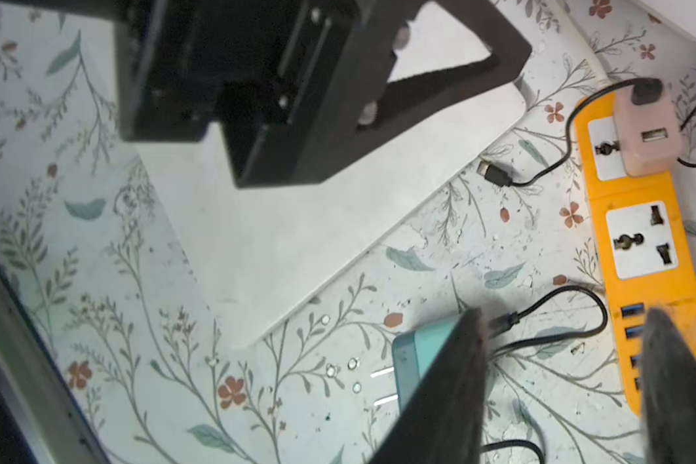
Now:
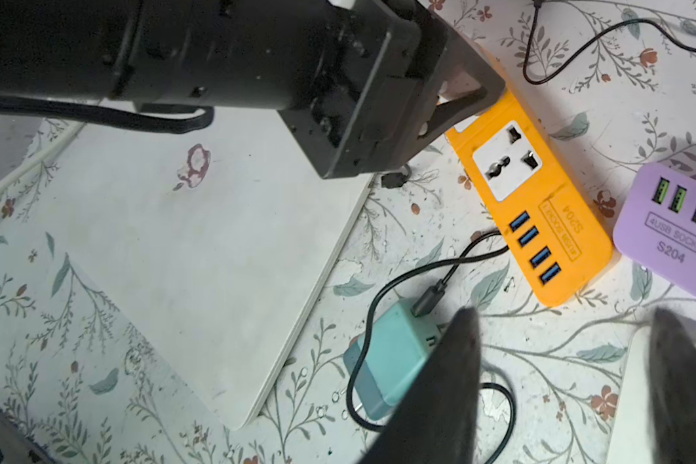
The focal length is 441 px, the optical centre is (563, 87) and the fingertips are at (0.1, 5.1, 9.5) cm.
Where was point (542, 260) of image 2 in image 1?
[640, 361]
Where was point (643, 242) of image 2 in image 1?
out of view
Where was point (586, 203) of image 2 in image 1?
out of view
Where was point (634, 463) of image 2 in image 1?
out of view
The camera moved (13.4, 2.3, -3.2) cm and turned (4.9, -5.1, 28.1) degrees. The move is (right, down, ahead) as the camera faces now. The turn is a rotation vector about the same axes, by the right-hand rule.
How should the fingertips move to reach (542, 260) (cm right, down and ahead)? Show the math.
Match in image 1: (640, 361)
Lens distortion: small
Corrected for the turn = (640, 361) rotated by (-4.9, 5.1, -28.1) degrees = (827, 339)
Parallax in x = 827 − 542 = 285 px
Pixels from centre = 827 − 563 = 264 px
Depth = (focal length × move right − pixels from centre × move ahead) / parallax = (441 × 13.4 − 264 × (-3.2)) / 285 = (5909.4 − (-844.8)) / 285 = 6754.2 / 285 = 23.7 cm
Right of the camera ≈ -1.1 cm
Down from the camera ≈ 8.7 cm
From the fingertips = (right, down, depth) − fingertips = (-1.1, 8.7, 23.7) − (0.1, 5.1, 9.5) = (-1.2, 3.6, 14.2) cm
Between the fingers? no
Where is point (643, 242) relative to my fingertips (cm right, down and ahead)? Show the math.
Match in image 1: out of view, so can't triangulate
Depth by eye ≈ 22.8 cm
Right of the camera ≈ 4.2 cm
Down from the camera ≈ 7.5 cm
From the fingertips = (right, down, depth) − fingertips = (4.2, 7.5, 22.8) − (0.1, 5.1, 9.5) = (4.1, 2.4, 13.3) cm
Between the fingers? no
